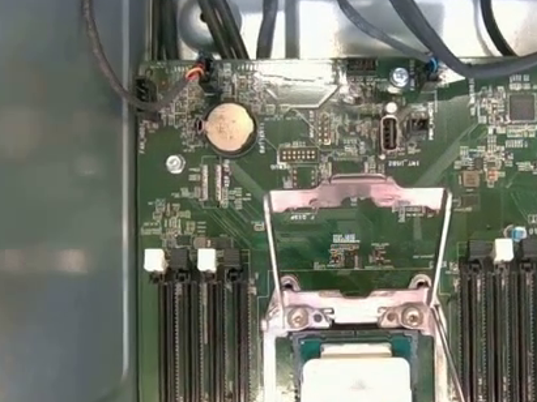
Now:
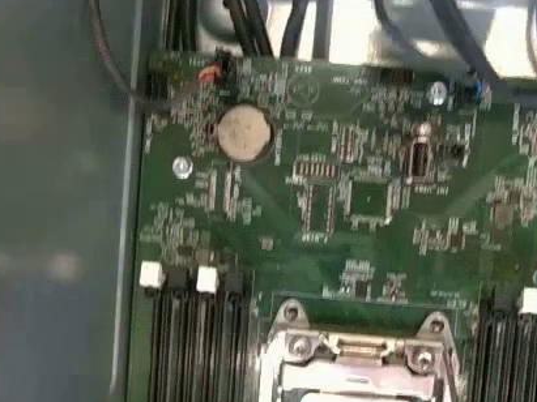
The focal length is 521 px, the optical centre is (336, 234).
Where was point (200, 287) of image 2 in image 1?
[201, 267]
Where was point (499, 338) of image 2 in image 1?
[480, 292]
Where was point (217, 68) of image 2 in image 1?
[201, 69]
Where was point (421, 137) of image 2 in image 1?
[389, 114]
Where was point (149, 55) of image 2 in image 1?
[138, 66]
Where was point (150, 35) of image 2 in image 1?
[137, 49]
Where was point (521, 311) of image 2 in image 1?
[496, 260]
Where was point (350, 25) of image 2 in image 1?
[316, 27]
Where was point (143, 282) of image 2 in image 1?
[147, 268]
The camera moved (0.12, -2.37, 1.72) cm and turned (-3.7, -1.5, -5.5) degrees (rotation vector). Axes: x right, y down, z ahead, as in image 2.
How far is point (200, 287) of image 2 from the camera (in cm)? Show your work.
Same point in image 1: (201, 267)
Lens distortion: small
Without the rotation = (201, 267) rotated by (3.7, 1.5, 5.5) degrees = (215, 221)
Parallax in y = 221 - 287 = -66 px
Pixels from centre = 221 - 234 = -13 px
Depth = (focal length × move down - pixels from centre × move ahead) / parallax = (521 × (-2.37) - (-13) × 1.72) / (-66) = (-1234.77 - (-22.36)) / (-66) = -1212.41 / (-66) = 18.4 cm
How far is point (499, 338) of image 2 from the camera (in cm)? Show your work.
Same point in image 1: (480, 292)
Lens distortion: small
Without the rotation = (480, 292) rotated by (3.7, 1.5, 5.5) degrees = (489, 273)
Parallax in y = 273 - 338 = -65 px
Pixels from centre = 273 - 234 = 39 px
Depth = (focal length × move down - pixels from centre × move ahead) / parallax = (521 × (-2.37) - 39 × 1.72) / (-65) = (-1234.77 - 67.08) / (-65) = -1301.85 / (-65) = 20.0 cm
